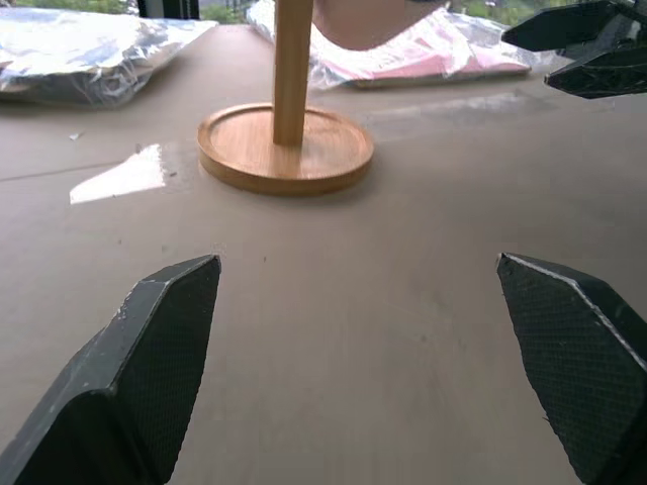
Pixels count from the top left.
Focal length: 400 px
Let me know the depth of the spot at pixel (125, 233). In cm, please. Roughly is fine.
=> 20 centimetres
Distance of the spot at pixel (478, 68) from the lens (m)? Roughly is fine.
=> 0.51 metres
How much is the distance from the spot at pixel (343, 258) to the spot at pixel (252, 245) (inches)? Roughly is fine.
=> 2 inches
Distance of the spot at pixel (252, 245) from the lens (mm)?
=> 208 millimetres
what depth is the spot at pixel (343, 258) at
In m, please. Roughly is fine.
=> 0.21 metres
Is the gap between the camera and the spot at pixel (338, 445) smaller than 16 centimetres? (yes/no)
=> yes
